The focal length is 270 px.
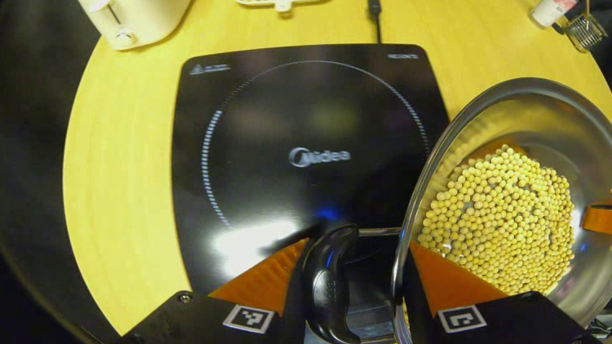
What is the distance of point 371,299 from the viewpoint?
192mm

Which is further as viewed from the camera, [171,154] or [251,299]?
[171,154]

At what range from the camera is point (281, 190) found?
213 millimetres

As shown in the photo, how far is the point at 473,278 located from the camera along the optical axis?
86 millimetres

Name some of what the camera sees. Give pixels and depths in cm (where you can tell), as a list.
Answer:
- steel pot [553, 122]: 13.0 cm
- black induction cooktop [292, 106]: 22.5 cm
- small bottle [556, 4]: 21.2 cm
- wire basket [585, 32]
- round wooden table [113, 163]

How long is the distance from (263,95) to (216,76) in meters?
0.057

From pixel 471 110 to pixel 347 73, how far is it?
14.8 centimetres

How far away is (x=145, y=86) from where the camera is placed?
0.272 m

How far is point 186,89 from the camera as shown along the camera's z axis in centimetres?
22.9

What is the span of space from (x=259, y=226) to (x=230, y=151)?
0.245ft

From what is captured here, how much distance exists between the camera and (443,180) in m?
0.166

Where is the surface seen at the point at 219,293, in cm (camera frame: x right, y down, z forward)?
(-3.7, 5.7, 9.2)

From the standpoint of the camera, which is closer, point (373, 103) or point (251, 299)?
point (251, 299)

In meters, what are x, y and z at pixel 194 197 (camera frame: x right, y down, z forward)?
(-0.098, 0.028, 0.214)

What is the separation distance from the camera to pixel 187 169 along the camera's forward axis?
218mm

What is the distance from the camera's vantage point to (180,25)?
29.1 cm

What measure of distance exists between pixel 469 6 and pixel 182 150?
52.5 cm

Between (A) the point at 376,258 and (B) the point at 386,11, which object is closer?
(A) the point at 376,258
